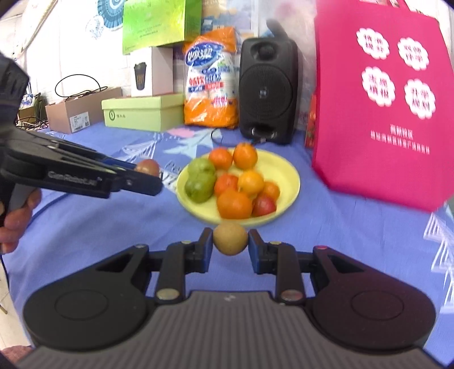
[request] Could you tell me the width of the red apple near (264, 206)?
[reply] 28 mm.
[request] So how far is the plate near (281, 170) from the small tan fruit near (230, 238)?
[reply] 239 mm.
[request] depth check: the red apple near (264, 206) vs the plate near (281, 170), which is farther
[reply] The plate.
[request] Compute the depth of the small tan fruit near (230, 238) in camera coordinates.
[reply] 127 mm.
